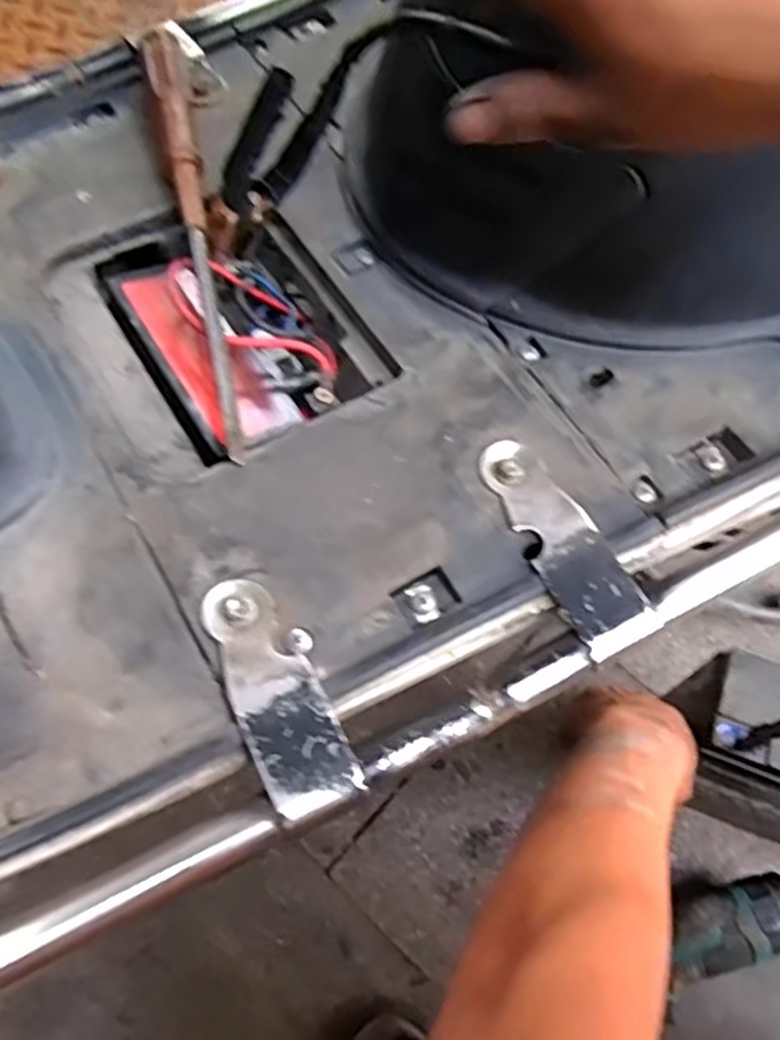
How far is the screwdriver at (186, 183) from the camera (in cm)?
43.1
